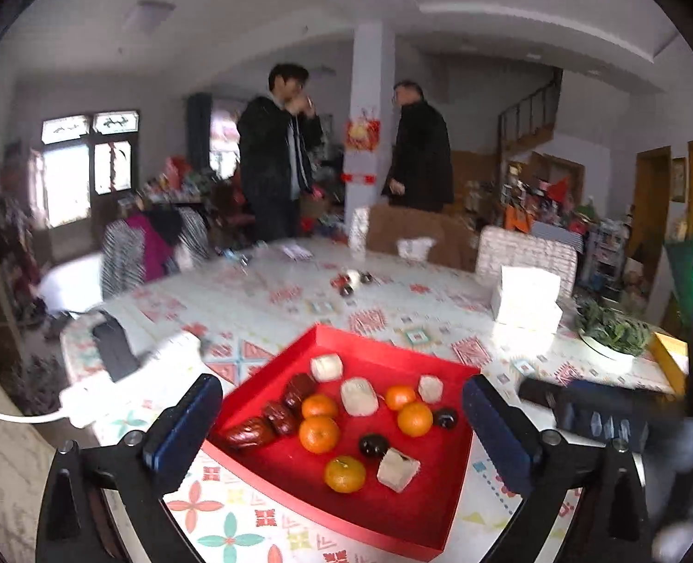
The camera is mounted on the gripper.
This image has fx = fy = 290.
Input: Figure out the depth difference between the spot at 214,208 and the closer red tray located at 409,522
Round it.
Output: 3.08 meters
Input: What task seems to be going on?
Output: Picking or sorting fruit and small items with a gripper.
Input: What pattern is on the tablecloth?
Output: It has colorful floral and geometric designs on a pale background.
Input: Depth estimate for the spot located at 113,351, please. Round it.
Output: 0.23 meters
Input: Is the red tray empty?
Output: No, it holds several items.
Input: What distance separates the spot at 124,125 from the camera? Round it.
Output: 3.19 meters
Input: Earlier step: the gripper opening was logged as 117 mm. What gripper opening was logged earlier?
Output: 117 mm
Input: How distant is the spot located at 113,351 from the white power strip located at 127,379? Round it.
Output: 0.04 meters
